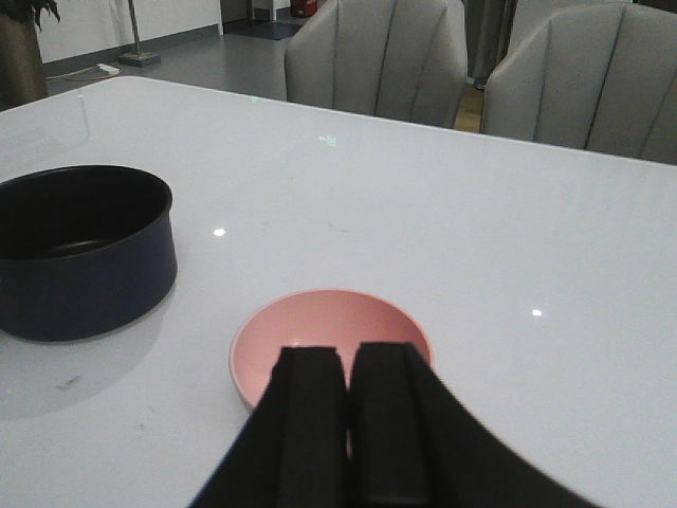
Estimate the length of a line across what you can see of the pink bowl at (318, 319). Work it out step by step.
Physical size ≈ 13.4 cm
Edge pixels: (230, 361), (410, 316)
Size in pixels = √((410 − 230)² + (361 − 316)²) = 186 px
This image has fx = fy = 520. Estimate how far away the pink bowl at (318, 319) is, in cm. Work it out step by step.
Depth = focal length × physical size ÷ size in pixels = 520 × 13.4 ÷ 186 = 37.5 cm
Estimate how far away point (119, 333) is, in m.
0.437
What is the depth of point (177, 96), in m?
1.005
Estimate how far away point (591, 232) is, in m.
0.603
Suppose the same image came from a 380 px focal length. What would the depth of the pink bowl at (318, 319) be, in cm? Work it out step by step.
Depth = focal length × physical size ÷ size in pixels = 380 × 13.4 ÷ 186 = 27.4 cm
